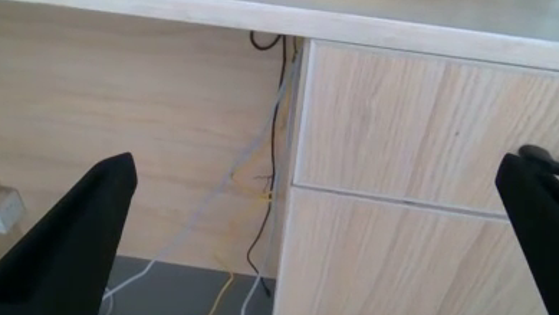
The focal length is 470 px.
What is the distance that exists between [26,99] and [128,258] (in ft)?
1.58

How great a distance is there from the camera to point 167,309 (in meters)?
1.15

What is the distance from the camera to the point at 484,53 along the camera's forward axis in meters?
0.28

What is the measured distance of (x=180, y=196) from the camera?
109.3cm

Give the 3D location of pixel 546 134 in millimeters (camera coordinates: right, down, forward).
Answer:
(175, -15, 311)

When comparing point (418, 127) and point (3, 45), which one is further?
point (3, 45)

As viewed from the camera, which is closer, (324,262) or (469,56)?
(469,56)

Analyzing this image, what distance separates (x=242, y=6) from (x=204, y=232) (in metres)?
0.93

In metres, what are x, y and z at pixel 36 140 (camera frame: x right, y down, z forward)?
(-0.533, -0.037, 1.049)

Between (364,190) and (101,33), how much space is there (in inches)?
26.56

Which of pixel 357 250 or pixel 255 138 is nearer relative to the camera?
pixel 357 250

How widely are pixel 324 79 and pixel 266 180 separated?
71.6cm

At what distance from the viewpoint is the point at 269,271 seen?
1194 millimetres

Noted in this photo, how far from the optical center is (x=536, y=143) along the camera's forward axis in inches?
12.43

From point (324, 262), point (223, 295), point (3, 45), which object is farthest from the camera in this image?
point (223, 295)

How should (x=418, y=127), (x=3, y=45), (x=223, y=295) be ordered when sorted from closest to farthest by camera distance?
(x=418, y=127)
(x=3, y=45)
(x=223, y=295)

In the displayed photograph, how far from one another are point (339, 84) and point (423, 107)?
57mm

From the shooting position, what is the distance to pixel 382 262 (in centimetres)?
41.6

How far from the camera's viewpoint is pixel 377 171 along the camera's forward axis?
1.154ft

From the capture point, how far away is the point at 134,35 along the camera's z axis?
85.6 centimetres

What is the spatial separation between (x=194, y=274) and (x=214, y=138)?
427 millimetres

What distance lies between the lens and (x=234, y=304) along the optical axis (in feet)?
3.78

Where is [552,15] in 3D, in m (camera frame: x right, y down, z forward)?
(0.175, -0.091, 0.307)
